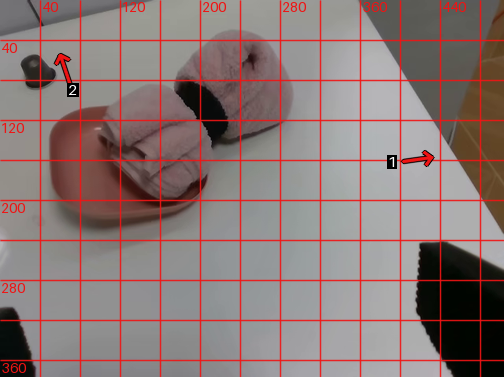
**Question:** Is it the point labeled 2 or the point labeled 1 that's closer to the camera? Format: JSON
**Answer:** {"estimate": "point labeled 1"}

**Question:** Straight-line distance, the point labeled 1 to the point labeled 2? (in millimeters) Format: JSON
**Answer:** {"estimate_mm": 582}

